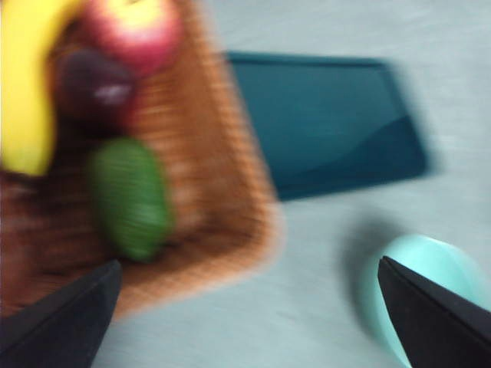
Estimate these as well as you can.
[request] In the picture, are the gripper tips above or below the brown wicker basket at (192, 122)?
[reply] In the picture, the gripper tips are below the brown wicker basket at (192, 122).
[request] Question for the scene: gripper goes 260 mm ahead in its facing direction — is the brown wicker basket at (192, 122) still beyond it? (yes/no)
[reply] No
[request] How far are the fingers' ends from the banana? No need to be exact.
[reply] It's 245 mm.
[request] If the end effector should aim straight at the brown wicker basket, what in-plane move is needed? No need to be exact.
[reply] 52 mm left and 16 mm up should do it.
